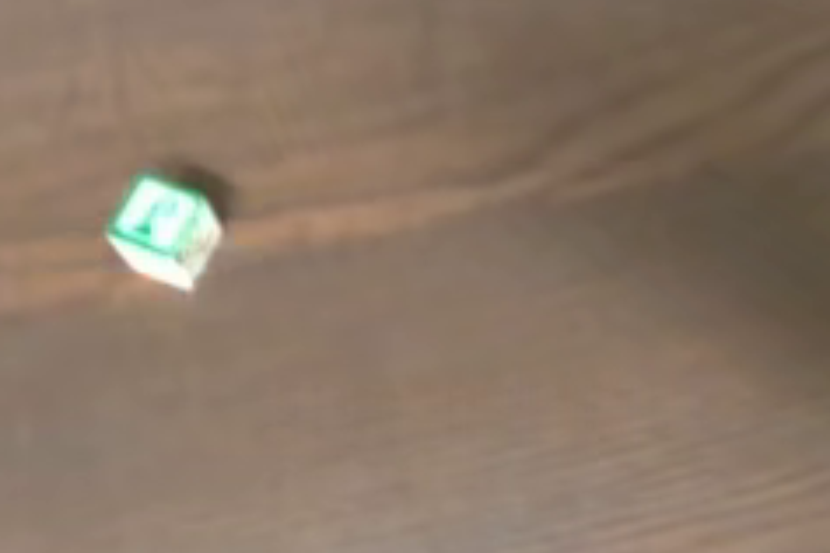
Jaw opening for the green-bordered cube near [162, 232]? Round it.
0.04 meters
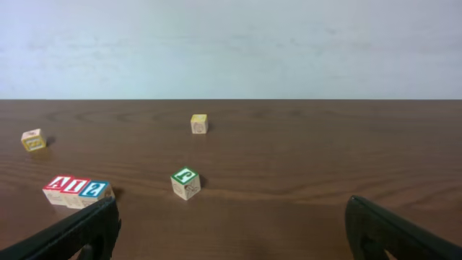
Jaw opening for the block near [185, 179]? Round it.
0.04 meters
